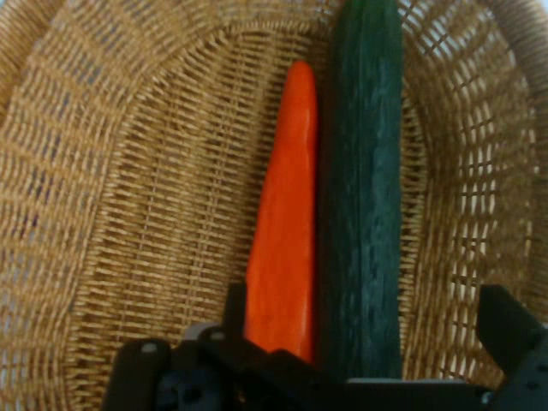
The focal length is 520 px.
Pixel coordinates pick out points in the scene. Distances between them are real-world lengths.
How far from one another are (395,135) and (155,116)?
0.13 metres

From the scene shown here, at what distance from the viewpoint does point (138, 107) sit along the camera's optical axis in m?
0.28

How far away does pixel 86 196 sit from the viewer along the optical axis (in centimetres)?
26.6

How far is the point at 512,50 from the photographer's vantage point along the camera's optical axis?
9.14 inches

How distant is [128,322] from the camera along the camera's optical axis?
263 mm

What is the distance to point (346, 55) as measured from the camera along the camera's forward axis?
0.25 m

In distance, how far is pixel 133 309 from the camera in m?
0.27

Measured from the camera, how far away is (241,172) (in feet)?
0.92

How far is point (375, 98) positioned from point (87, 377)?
0.19 m

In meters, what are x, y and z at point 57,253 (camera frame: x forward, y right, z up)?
(0.259, -0.107, -0.024)

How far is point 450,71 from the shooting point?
0.26 metres

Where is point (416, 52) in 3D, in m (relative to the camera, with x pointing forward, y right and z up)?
(0.271, 0.074, 0.079)

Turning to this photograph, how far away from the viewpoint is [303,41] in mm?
289

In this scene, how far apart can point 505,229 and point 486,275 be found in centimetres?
2.3

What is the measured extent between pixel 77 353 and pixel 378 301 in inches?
5.87

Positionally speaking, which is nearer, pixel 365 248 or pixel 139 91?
pixel 365 248

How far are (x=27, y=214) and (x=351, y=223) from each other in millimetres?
154

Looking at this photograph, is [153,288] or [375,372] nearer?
[375,372]

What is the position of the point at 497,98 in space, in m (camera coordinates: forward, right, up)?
(0.242, 0.103, 0.050)

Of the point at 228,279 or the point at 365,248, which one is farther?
the point at 228,279

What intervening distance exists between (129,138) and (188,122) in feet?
0.11
